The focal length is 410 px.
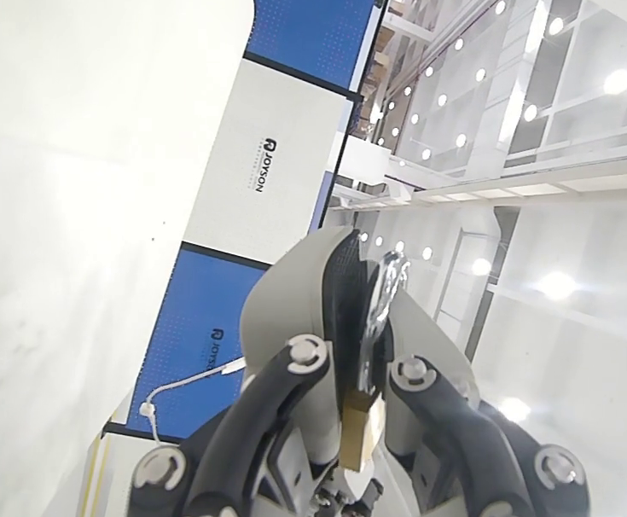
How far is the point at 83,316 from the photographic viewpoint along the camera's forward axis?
0.33 meters

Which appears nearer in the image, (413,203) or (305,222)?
(305,222)

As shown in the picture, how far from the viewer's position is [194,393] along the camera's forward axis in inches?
130.41

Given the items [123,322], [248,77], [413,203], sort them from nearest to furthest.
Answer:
[123,322], [248,77], [413,203]

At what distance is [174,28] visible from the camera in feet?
1.04

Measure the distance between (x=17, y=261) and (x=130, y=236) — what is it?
0.587 feet

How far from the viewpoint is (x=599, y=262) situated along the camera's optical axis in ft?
16.74

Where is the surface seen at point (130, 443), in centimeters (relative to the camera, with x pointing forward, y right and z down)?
(361.0, -156.3, 158.4)

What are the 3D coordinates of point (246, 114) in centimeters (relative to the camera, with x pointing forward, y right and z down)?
(315.9, -49.4, -107.8)

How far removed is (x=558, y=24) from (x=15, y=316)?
803.1 centimetres

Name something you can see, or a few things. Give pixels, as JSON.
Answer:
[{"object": "silver shackle", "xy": [384, 291]}]

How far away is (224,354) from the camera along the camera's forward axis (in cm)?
333.2

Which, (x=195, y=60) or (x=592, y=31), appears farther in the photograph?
(x=592, y=31)

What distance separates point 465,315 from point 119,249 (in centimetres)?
784.1

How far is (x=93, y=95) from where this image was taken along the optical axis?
0.765 feet

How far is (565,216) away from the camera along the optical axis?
19.053ft

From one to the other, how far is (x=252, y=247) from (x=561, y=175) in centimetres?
437.2

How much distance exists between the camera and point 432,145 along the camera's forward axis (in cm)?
878.6
